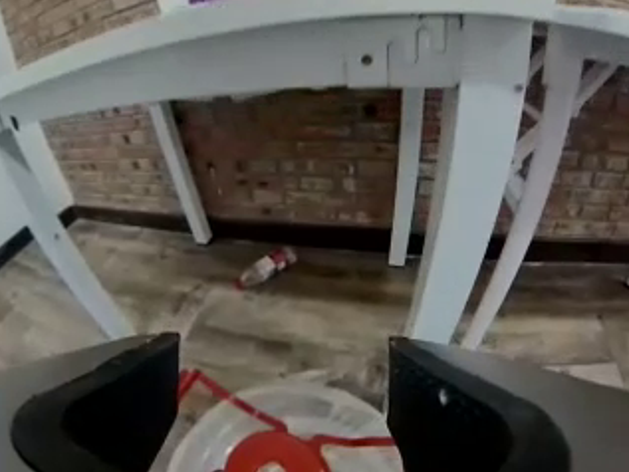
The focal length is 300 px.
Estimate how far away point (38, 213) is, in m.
0.509
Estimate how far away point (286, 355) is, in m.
0.718
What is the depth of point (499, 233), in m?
0.807
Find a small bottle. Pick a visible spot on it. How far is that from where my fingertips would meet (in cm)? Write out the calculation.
Where the fingertips would meet: at (258, 336), depth ≈ 10.7 cm
Small bottle: at (266, 266), depth ≈ 93.5 cm
Forward = object depth - fingertip depth = 93.5 - 10.7 = 82.8 cm
Right of the fingertips ≈ -2.5 cm
Down from the fingertips ≈ 17.2 cm
Total distance = √(forward² + right² + down²) = √(82.8² + (-2.5)² + 17.2²) = 84.6 cm
